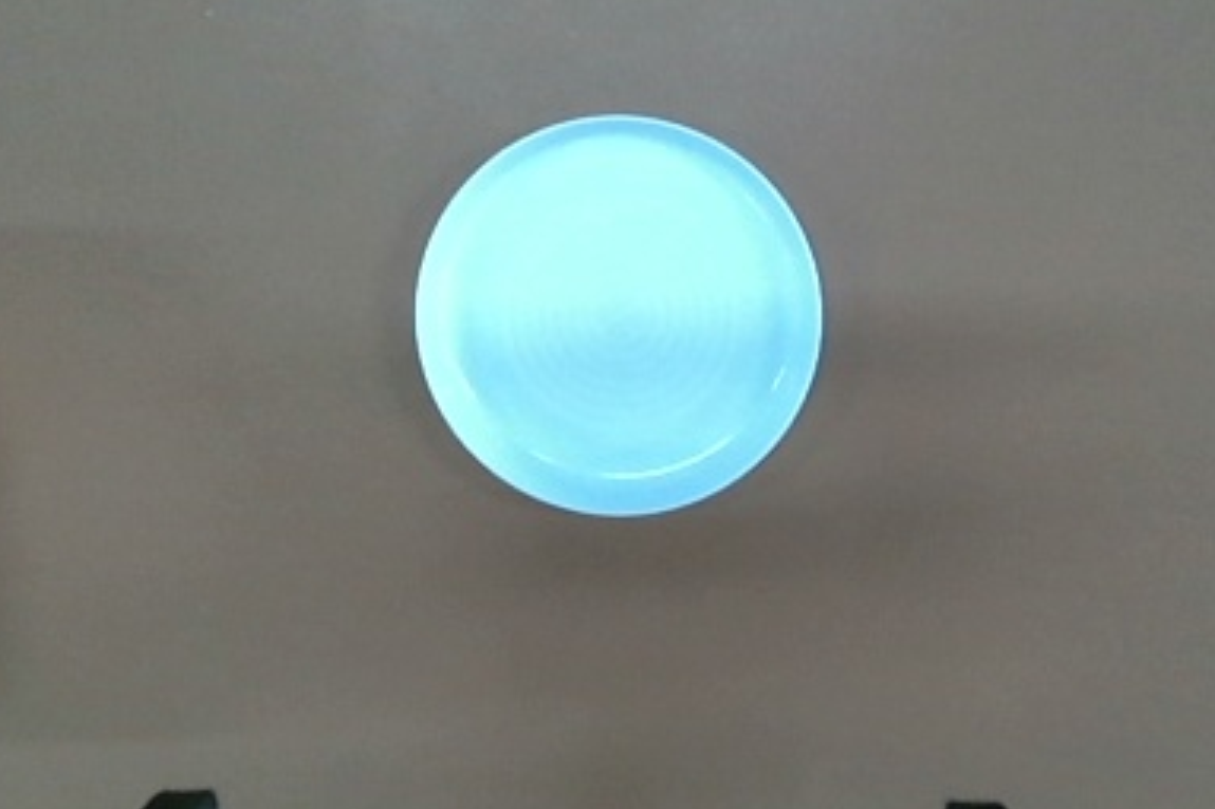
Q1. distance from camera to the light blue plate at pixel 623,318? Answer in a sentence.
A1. The range from the camera to the light blue plate at pixel 623,318 is 0.572 meters.

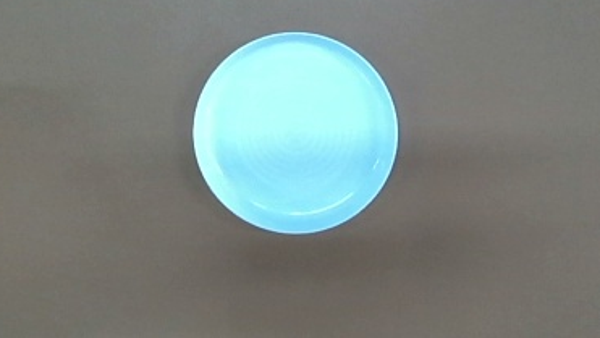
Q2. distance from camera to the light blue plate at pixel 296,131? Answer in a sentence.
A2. The range from the camera to the light blue plate at pixel 296,131 is 0.579 meters.

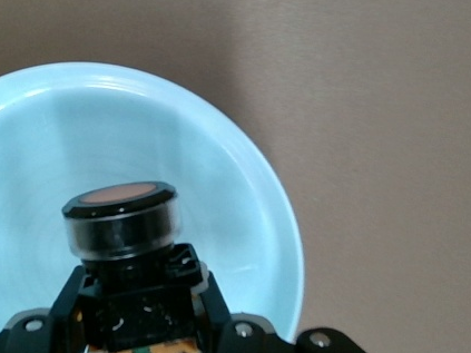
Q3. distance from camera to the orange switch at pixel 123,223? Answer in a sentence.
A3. The range from the camera to the orange switch at pixel 123,223 is 0.125 meters.

